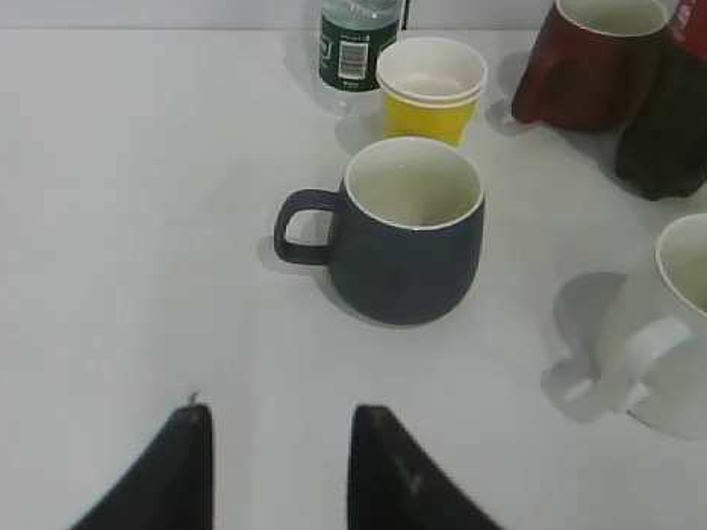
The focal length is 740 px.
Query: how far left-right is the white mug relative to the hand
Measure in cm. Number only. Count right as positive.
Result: 18.6
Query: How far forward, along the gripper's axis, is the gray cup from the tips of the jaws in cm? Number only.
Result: 27.1
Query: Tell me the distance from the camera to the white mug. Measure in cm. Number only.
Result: 34.0
